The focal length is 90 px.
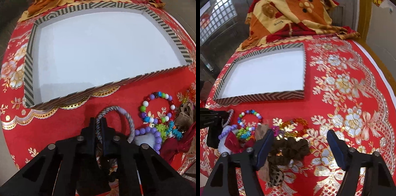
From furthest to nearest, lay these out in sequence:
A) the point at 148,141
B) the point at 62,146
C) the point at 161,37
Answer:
the point at 161,37
the point at 148,141
the point at 62,146

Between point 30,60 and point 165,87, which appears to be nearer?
point 30,60

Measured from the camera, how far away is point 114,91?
0.452 feet

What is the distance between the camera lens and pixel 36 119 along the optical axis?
0.128 meters

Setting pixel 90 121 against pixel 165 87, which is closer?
pixel 90 121

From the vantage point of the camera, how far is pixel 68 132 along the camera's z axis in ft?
0.415

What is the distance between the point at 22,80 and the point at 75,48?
0.123 m

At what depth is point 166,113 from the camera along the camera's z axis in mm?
133

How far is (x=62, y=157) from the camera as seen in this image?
63mm

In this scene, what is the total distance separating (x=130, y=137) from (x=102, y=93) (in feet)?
0.243

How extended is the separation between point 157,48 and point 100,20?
14.9 centimetres

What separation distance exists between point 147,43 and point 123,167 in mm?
219

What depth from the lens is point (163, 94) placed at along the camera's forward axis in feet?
0.431

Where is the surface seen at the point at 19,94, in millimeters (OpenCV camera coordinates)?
(-154, -7, 134)

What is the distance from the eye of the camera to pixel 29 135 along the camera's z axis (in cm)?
12.2

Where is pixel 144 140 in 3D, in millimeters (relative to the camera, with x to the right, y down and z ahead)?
(60, 54, 99)

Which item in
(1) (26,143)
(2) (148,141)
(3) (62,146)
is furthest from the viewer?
(1) (26,143)

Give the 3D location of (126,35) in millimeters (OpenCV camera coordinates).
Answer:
(60, -131, 158)

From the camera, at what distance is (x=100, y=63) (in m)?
0.144

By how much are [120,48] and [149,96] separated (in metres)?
0.099

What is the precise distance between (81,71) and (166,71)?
0.445 feet

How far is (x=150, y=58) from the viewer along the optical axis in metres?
0.149

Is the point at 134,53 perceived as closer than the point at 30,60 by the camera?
No
